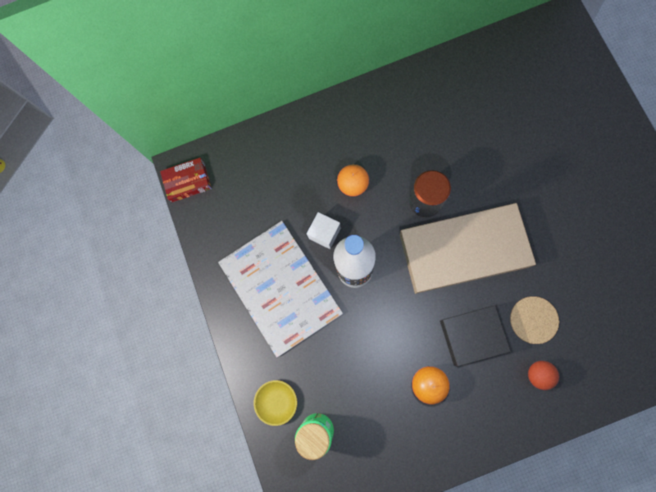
I'm wondering how far point (379, 170) is from the book at (280, 289). Give it in cm. Use a full sentence.
Answer:
The actual distance between the book at (280, 289) and point (379, 170) is close to 34.9 cm.
Find the distance between the jar at (314, 436) and the can at (429, 193). Give it in cm. Use a full sentence.
Answer:
The jar at (314, 436) and the can at (429, 193) are 51.7 cm apart.
Find the distance between the book at (280, 289) and the camera. Give it in cm. Use a full sentence.
Answer:
From the viewpoint of this photo, the book at (280, 289) is 107.0 cm away.
How much farther from the camera is the box at (185, 179) than the jar at (314, 436)? Give it in cm. Use a full sentence.
Answer:
Compared with the jar at (314, 436), the box at (185, 179) is farther from the lens by 21.4 cm.
Check which of point (207, 362) and the can at (429, 193) is farther from the camera. Use a full sentence.
Answer:
Of point (207, 362) and the can at (429, 193), the more remote from the camera is point (207, 362).
Guess how far point (12, 243) is from the lens. Give it in cm. Use a full sentence.
Answer:
Measured from the camera, point (12, 243) is 204.6 cm away.
Depth of point (379, 170) from the viewer? Give it in cm. Use a full sentence.
Answer:
Point (379, 170) lies at roughly 112.3 cm from the camera.
How far is point (312, 466) from where the picture was taken? Give it in cm. Use a full sentence.
Answer:
The distance between the lens and point (312, 466) is 101.3 cm.
